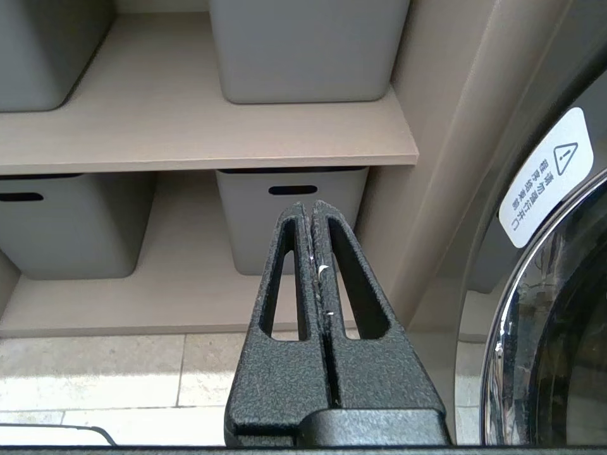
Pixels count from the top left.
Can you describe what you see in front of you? I'm looking at a beige shelving unit with grey tubs on two levels, standing on a pale tiled floor. On the right is part of an appliance with a round glass door and a white warning sticker. My dark gripper fingers reach into the middle of the view.
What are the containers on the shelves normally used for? They're normally used for storing and organising household items.
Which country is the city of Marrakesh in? Morocco
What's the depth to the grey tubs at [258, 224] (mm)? ~727 mm.
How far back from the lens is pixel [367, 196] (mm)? ~746 mm.
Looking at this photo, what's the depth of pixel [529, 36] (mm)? ~344 mm.
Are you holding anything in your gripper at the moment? No, my gripper fingers are closed together with nothing between them.
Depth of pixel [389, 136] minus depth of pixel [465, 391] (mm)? ~157 mm.
